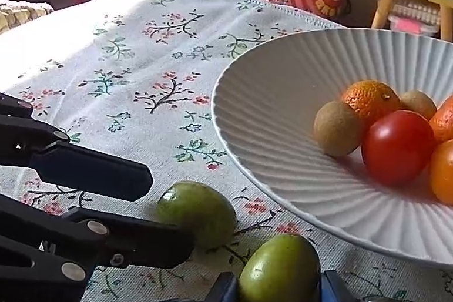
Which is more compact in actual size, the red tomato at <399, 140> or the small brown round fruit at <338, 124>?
the small brown round fruit

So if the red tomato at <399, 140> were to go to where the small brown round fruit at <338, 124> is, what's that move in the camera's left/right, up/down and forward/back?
2.8cm left, 0.8cm up, 1.1cm forward

